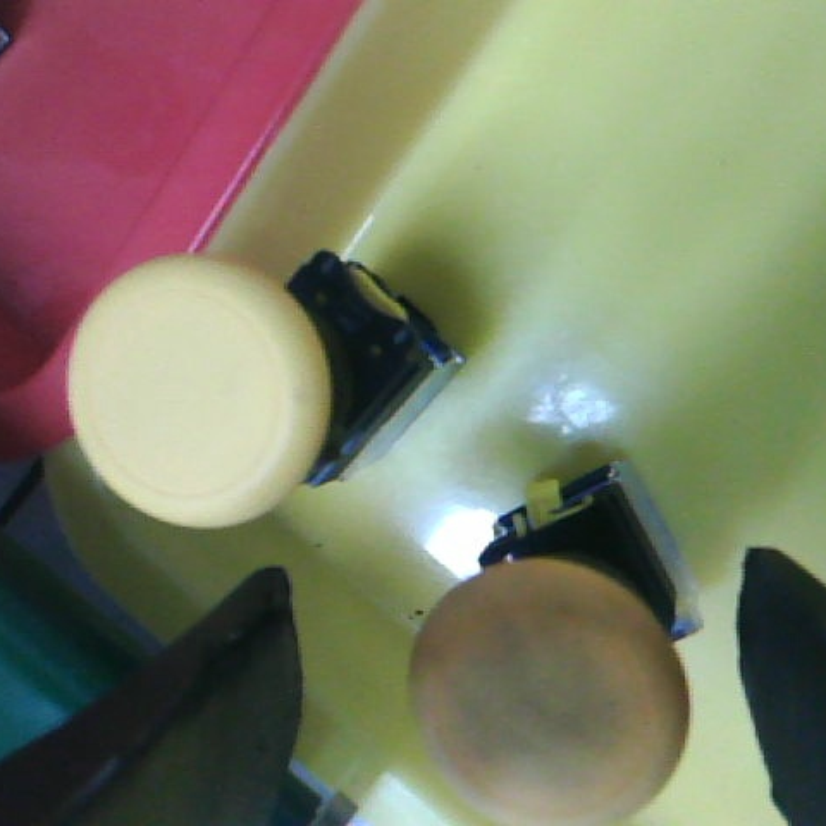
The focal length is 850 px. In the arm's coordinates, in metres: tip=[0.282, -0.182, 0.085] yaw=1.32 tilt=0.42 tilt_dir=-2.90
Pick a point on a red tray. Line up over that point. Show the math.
Red tray: pixel (100, 123)
Spot straight below the gripper: (529, 625)
Offset right in the picture ≈ -0.112 m
Offset up in the picture ≈ 0.098 m
Picture right, in the arm's axes = (cos(yaw), sin(yaw)) = (cos(1.32), sin(1.32)) = (0.248, 0.969)
Picture up, in the arm's axes = (-sin(yaw), cos(yaw)) = (-0.969, 0.248)
Move = offset right * picture right + offset up * picture up = -0.112 * (0.248, 0.969) + 0.098 * (-0.969, 0.248) = (-0.123, -0.084) m
New position = tip + move = (0.282, -0.182) + (-0.123, -0.084) = (0.159, -0.266) m
Length of the move = sqrt((-0.123)^2 + (-0.084)^2) = 0.149 m
Lined up already (within 0.02 m)? 0.149 >= 0.02, so no
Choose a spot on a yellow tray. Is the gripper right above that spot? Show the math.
Yellow tray: pixel (789, 260)
Spot straight below the gripper: (529, 625)
Offset right in the picture ≈ 0.042 m
Offset up in the picture ≈ 0.058 m
Picture right, in the arm's axes = (cos(yaw), sin(yaw)) = (cos(1.32), sin(1.32)) = (0.248, 0.969)
Picture up, in the arm's axes = (-sin(yaw), cos(yaw)) = (-0.969, 0.248)
Move = offset right * picture right + offset up * picture up = 0.042 * (0.248, 0.969) + 0.058 * (-0.969, 0.248) = (-0.046, 0.055) m
New position = tip + move = (0.282, -0.182) + (-0.046, 0.055) = (0.236, -0.127) m
Length of the move = sqrt((-0.046)^2 + 0.055^2) = 0.072 m
Lined up (within 0.02 m)? 0.072 >= 0.02, so no
